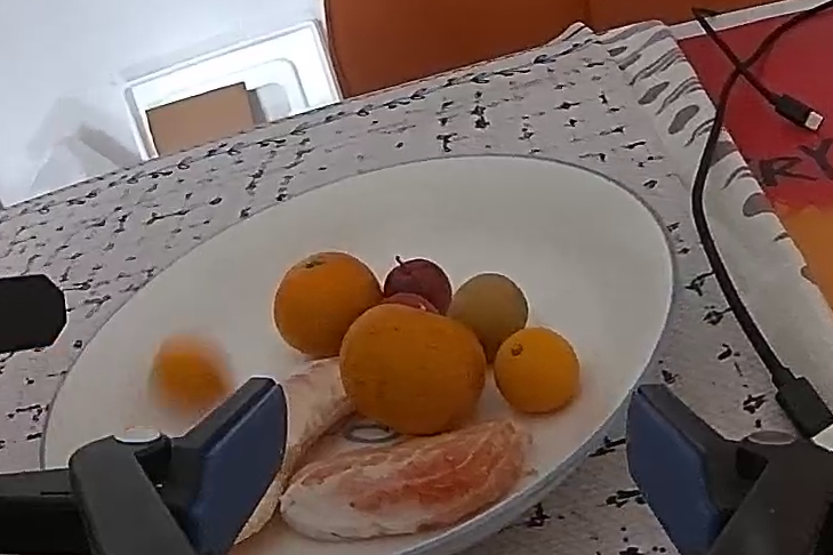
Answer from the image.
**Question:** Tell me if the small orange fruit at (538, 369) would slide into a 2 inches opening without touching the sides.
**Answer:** Yes.

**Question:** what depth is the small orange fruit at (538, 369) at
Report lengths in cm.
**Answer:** 22.2 centimeters.

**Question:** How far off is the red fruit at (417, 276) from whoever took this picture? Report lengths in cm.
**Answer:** 27.9 centimeters.

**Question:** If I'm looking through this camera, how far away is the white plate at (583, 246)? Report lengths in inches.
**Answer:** 10.7 inches.

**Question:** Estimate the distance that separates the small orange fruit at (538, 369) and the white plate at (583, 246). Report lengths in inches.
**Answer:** 2.4 inches.

